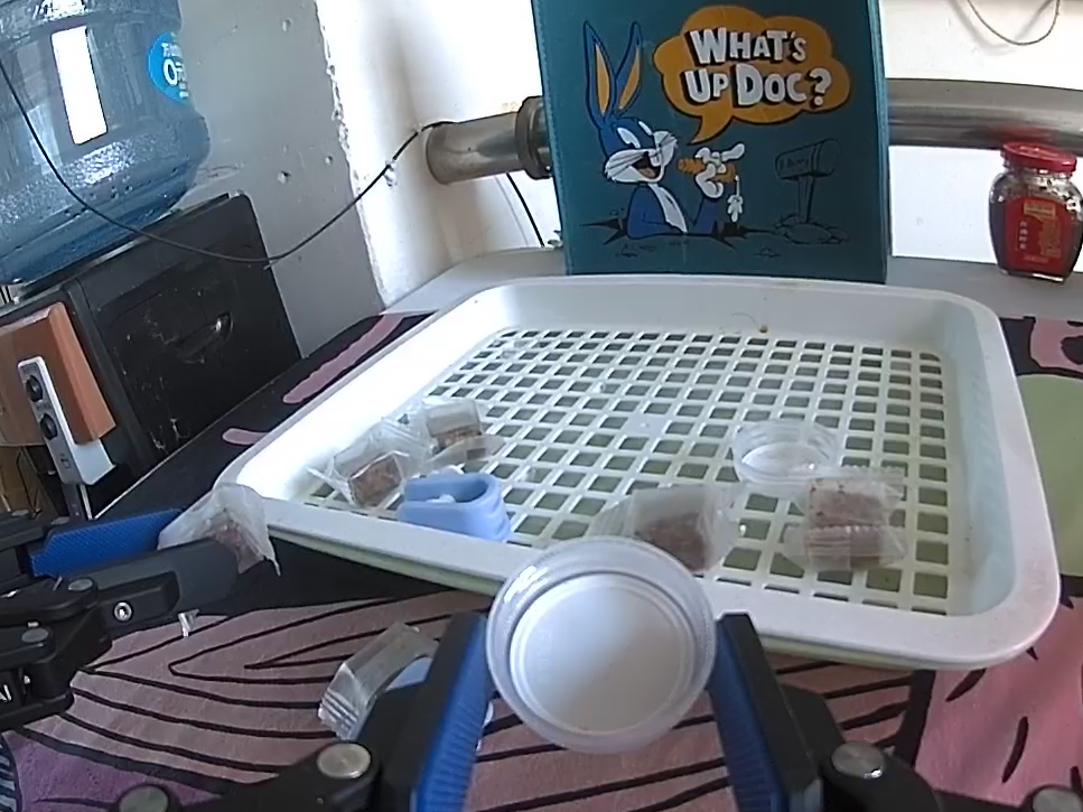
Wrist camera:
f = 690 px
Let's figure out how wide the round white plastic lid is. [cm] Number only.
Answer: 4.1
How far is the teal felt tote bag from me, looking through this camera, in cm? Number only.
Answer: 44.9
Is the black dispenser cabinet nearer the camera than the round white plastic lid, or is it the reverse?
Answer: round white plastic lid
